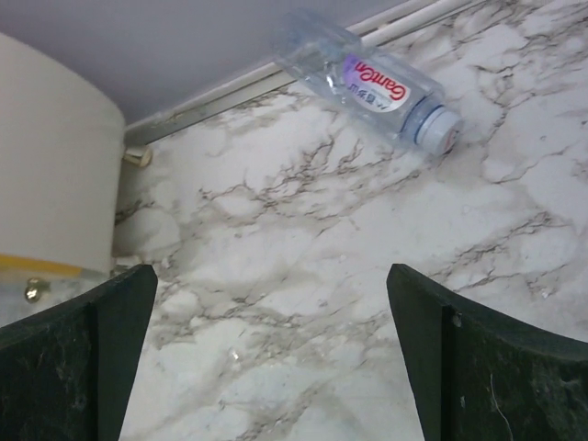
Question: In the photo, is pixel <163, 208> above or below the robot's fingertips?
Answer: Above.

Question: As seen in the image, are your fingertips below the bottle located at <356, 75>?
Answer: Yes.

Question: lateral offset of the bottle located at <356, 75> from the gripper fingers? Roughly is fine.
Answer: 0.06 meters right.

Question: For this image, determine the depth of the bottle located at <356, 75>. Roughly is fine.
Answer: 0.30 meters.

